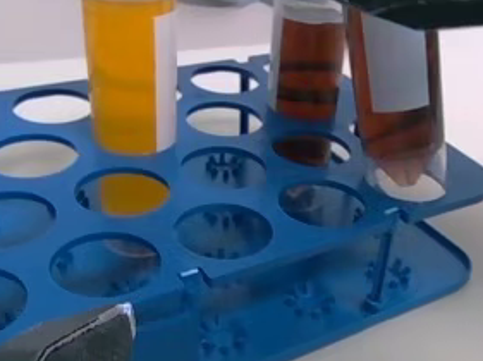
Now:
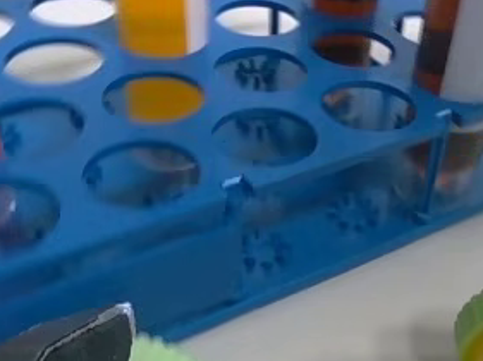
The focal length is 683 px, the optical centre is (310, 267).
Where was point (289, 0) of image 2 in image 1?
[254, 103]
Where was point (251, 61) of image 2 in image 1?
[221, 155]
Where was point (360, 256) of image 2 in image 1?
[315, 342]
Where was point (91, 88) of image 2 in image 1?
[65, 181]
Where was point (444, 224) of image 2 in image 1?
[396, 312]
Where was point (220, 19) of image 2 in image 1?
[190, 120]
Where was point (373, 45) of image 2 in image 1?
[332, 146]
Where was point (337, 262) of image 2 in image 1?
[293, 347]
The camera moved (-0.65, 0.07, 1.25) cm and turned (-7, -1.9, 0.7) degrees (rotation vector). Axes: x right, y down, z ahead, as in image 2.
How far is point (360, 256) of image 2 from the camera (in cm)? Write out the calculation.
Same point in image 1: (315, 342)
Lens distortion: small
Without the rotation = (315, 342) rotated by (7, 1.9, -0.7) degrees = (338, 258)
Parallax in x = 338 − 360 = -22 px
Pixels from centre = 338 − 310 = 28 px
Depth = (focal length × move right − pixels from centre × move ahead) / parallax = (683 × (-0.65) − 28 × 1.25) / (-22) = (-443.95 − 35) / (-22) = -478.95 / (-22) = 21.8 cm
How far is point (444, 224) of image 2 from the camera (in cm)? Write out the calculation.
Same point in image 1: (396, 312)
Lens distortion: small
Without the rotation = (396, 312) rotated by (7, 1.9, -0.7) degrees = (419, 227)
Parallax in x = 419 − 444 = -25 px
Pixels from centre = 419 − 310 = 109 px
Depth = (focal length × move right − pixels from centre × move ahead) / parallax = (683 × (-0.65) − 109 × 1.25) / (-25) = (-443.95 − 136.25) / (-25) = -580.2 / (-25) = 23.2 cm
